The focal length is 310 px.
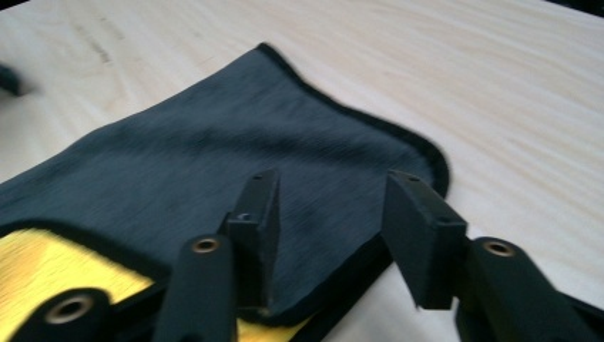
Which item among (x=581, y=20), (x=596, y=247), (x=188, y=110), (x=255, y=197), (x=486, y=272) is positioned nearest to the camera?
(x=486, y=272)

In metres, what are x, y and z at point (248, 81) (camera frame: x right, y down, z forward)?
(-0.039, -0.066, 0.228)

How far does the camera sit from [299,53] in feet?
0.875

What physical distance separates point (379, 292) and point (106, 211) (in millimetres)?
157

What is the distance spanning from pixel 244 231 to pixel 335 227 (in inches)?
3.82

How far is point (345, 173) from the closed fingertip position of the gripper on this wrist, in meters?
0.070

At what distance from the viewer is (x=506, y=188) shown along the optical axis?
175mm

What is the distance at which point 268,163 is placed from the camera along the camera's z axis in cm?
19.0

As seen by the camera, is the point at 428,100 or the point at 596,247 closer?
the point at 596,247

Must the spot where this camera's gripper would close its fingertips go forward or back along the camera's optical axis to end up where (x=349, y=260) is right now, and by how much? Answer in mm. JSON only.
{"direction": "forward", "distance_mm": 37}

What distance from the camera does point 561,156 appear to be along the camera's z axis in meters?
0.185

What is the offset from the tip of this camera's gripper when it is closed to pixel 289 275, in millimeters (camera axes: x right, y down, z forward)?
(-14, 44, 37)

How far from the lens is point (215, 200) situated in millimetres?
177

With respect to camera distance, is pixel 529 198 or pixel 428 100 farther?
pixel 428 100

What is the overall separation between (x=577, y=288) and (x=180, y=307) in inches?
6.90

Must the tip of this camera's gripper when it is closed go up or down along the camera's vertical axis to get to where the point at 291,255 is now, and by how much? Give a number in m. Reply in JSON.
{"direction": "down", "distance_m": 0.036}

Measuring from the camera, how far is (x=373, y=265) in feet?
0.501

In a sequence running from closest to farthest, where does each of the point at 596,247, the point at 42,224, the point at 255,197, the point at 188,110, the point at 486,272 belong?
the point at 486,272 → the point at 255,197 → the point at 596,247 → the point at 42,224 → the point at 188,110

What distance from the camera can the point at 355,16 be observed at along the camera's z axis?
0.297 meters

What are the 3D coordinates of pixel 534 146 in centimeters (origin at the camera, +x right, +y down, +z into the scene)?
(14.5, -1.5, 19.1)

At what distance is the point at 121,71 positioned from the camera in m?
0.271

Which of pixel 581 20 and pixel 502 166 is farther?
pixel 581 20

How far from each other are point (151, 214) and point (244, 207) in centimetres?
12.1

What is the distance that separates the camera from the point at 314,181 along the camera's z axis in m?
0.179

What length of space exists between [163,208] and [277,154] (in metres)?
0.073

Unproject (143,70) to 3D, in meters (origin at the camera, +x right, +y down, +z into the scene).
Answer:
(-0.139, -0.088, 0.270)

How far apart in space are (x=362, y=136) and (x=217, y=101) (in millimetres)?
106
